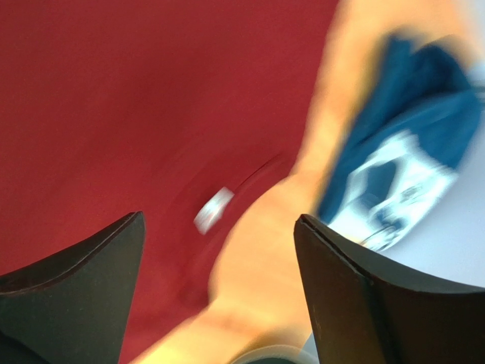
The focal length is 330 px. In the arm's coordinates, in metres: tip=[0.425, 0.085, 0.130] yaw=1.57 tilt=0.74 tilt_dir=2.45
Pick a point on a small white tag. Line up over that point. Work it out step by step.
Small white tag: pixel (209, 215)
Spot straight below the gripper: (146, 162)
Offset right in the image: about 0.051 m
Offset up in the image: about -0.055 m
Image right, in the arm's axes = (cos(yaw), sin(yaw)) = (cos(1.57), sin(1.57)) = (0.001, 1.000)
Image up, in the arm's axes = (-sin(yaw), cos(yaw)) = (-1.000, 0.001)
Move = offset right * image right + offset up * image up = 0.051 * (0.001, 1.000) + (-0.055) * (-1.000, 0.001) = (0.055, 0.051) m
Target = tip + move = (0.425, 0.085) + (0.055, 0.051) = (0.480, 0.136) m
Distance to move = sqrt(0.055^2 + 0.051^2) = 0.075 m
Lined up before the move (within 0.02 m)? 0.075 >= 0.02, so no
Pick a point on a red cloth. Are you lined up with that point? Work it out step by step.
Red cloth: pixel (96, 109)
Spot straight below the gripper: (146, 162)
Offset right in the image: about -0.030 m
Offset up in the image: about 0.041 m
Image right, in the arm's axes = (cos(yaw), sin(yaw)) = (cos(1.57), sin(1.57)) = (0.001, 1.000)
Image up, in the arm's axes = (-sin(yaw), cos(yaw)) = (-1.000, 0.001)
Move = offset right * image right + offset up * image up = -0.030 * (0.001, 1.000) + 0.041 * (-1.000, 0.001) = (-0.041, -0.030) m
Target = tip + move = (0.425, 0.085) + (-0.041, -0.030) = (0.384, 0.055) m
Distance to move = sqrt((-0.041)^2 + (-0.030)^2) = 0.051 m
Lined up (within 0.02 m)? 0.051 >= 0.02, so no
